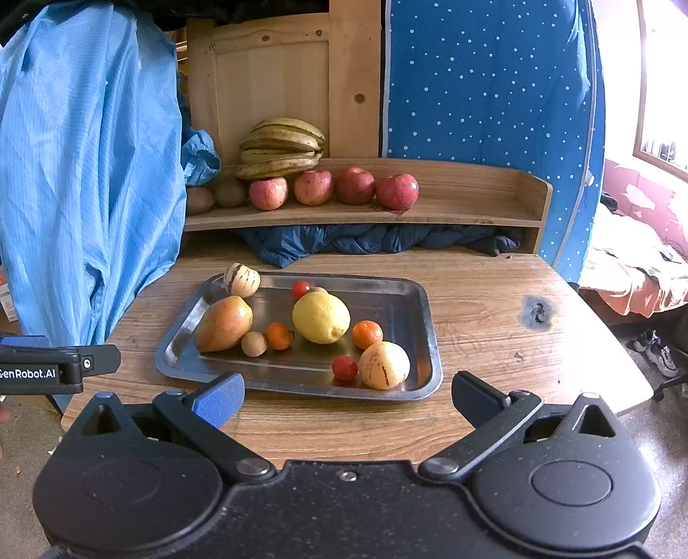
Centring the blue garment at pixel (94,195) horizontally in the frame: does it need to travel right or left? -> right
Relative to the steel tray at pixel (390,301), where is the dark blue cloth at pixel (283,245) along the camera's left/right, up/down and forward/back axes? -> 15.3 cm left / 8.3 cm up / 7.2 cm forward
Against the dark blue cloth at pixel (283,245) as a reference, what is the depth of the lemon relative to the camera? Answer farther or closer. -> closer
To bring the lemon to the blue garment at pixel (94,195), is the motion to the right or to the left in the image? -> left
Compared with the blue garment at pixel (94,195), is the dark blue cloth at pixel (283,245) closer to the camera or farther from it? -> farther
Is the width of the lemon under 12 cm? (yes/no) -> yes
